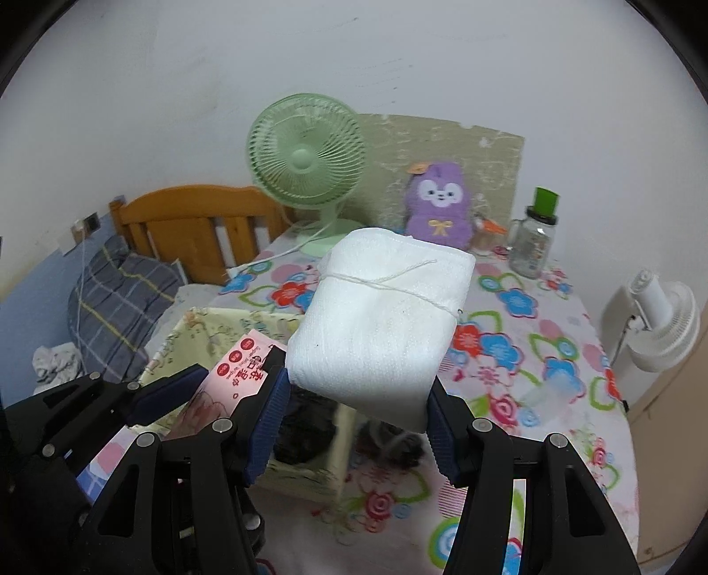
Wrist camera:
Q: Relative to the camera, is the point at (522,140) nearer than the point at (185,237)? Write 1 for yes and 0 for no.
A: 1
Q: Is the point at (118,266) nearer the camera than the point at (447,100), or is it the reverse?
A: That would be the point at (447,100).
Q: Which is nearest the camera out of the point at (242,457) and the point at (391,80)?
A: That would be the point at (242,457).
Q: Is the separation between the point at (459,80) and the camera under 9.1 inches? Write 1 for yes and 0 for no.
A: 0
